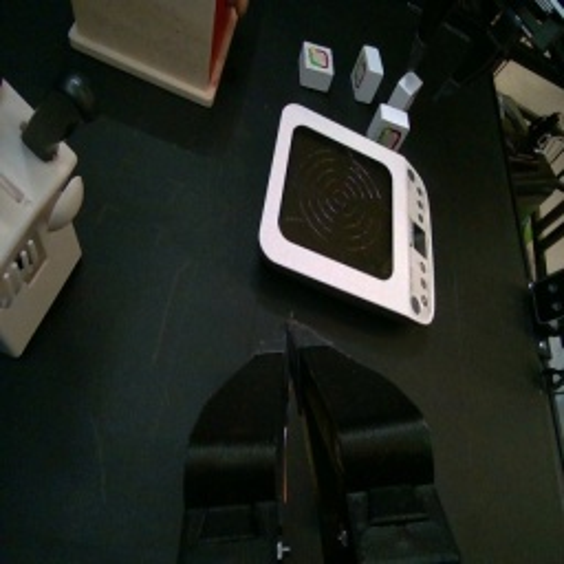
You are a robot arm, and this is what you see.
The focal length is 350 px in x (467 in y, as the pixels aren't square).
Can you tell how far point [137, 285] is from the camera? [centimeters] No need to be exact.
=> 31 centimeters
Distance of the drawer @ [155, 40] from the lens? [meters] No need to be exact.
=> 0.36 meters
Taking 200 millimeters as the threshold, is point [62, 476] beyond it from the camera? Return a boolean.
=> true
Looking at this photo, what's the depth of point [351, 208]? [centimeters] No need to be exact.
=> 36 centimeters
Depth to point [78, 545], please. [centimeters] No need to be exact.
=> 24 centimeters
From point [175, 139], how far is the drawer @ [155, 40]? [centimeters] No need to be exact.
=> 8 centimeters
